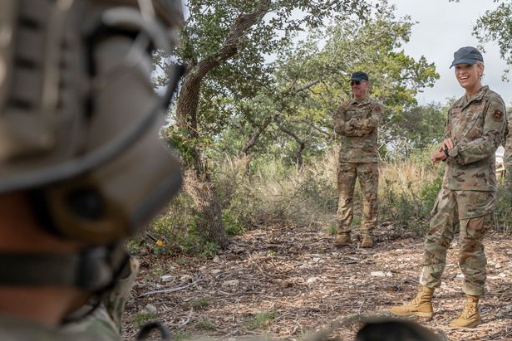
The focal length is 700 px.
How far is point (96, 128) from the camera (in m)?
1.668
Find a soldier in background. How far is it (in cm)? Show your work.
Pixel: (463, 192)
Edges: (450, 323), (480, 55)
Apparent size = sqrt((480 - 450)^2 + (323 - 55)^2) = 270 px
Physical size: about 170.0 cm
Depth = focal length * physical size / apparent size = 700 * 170.0 / 270 = 440.7 cm
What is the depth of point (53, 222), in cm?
166.0
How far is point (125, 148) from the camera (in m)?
1.662
